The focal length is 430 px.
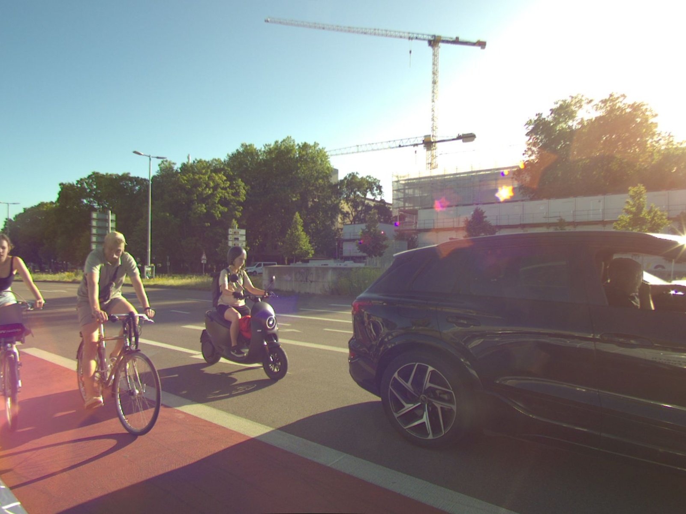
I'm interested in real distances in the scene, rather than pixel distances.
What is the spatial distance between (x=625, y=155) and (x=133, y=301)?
62127mm

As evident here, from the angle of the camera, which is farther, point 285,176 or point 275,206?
point 285,176

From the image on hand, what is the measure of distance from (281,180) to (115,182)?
29268 millimetres

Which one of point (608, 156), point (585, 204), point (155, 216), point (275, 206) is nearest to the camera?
point (585, 204)

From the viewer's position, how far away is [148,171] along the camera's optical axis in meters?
28.1

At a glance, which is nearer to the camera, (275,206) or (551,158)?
(551,158)

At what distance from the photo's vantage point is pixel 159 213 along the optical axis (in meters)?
61.1

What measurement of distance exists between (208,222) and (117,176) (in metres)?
20.4

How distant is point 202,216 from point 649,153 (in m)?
54.9

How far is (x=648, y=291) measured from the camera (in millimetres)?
3428

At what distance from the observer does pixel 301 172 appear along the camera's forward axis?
78800mm

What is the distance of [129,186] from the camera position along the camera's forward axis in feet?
242

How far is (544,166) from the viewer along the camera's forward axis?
179 ft

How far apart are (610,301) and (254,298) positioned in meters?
3.91

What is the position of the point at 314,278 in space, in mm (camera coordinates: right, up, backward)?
(-1168, -812, -16892)

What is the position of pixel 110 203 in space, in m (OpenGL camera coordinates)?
(-43.29, 9.61, -76.74)

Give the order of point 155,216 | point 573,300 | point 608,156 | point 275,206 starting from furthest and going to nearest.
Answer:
point 275,206
point 155,216
point 608,156
point 573,300

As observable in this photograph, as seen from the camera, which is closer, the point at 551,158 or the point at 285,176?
the point at 551,158

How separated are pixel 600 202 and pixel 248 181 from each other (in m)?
49.5

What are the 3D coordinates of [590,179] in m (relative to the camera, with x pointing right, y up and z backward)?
(28.25, 8.64, -51.18)

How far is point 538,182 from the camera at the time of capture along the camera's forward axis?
60511mm

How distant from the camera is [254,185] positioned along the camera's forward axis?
7809 centimetres

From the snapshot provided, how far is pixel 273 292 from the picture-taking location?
5.69 m
